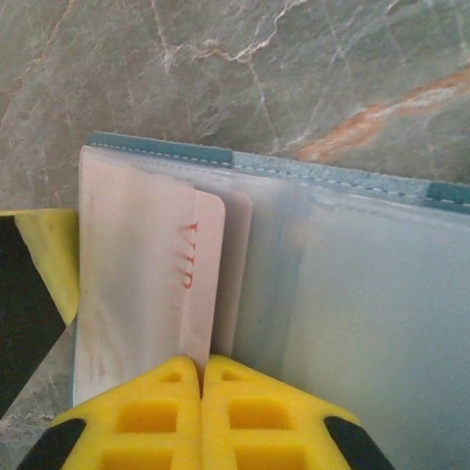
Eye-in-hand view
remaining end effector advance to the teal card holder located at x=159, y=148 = 4.1 centimeters
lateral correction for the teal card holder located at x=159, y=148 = left
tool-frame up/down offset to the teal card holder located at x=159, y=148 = 4.6 centimeters up
